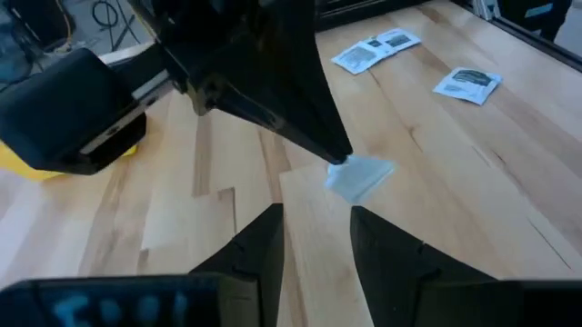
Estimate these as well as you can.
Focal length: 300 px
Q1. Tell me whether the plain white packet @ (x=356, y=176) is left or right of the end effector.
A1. Right, as far as I can tell.

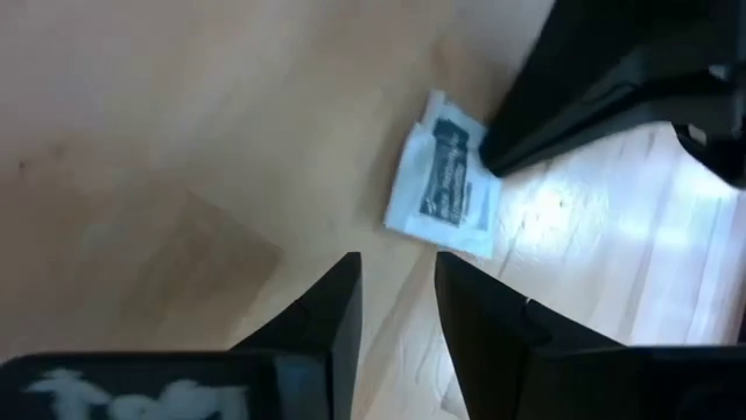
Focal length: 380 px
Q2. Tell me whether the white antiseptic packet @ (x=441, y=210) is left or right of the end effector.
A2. Right, as far as I can tell.

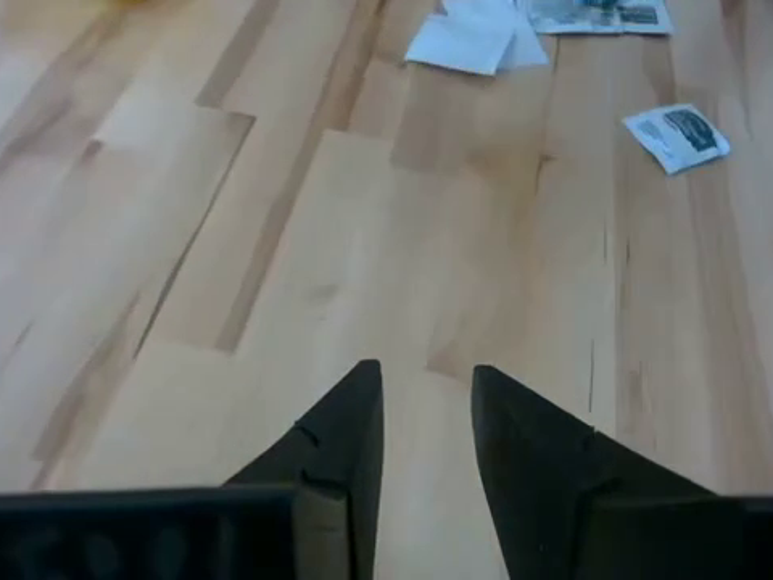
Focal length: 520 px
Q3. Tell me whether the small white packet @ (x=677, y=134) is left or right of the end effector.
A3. Right, as far as I can tell.

